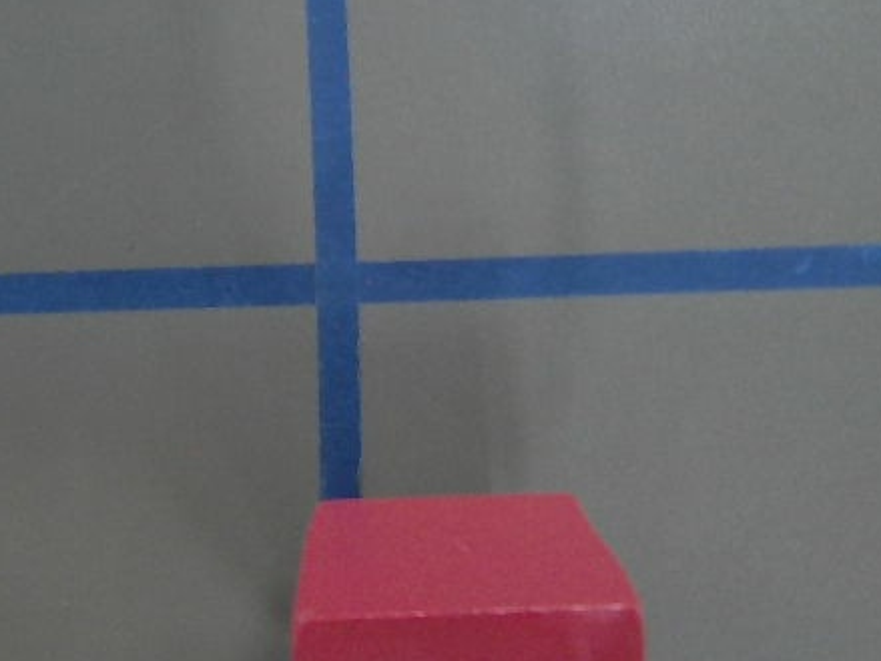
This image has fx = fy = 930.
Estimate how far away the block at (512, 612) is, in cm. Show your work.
Actual span: about 5.0 cm
Edge pixels: (296, 612), (641, 612)
Span in pixels = 641 - 296 = 345 px
Distance = focal length * actual span / span in pixels = 930 * 5.0 / 345 = 13.5 cm
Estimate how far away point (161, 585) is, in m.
0.220
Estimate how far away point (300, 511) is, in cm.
22.0
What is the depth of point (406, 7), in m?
0.230
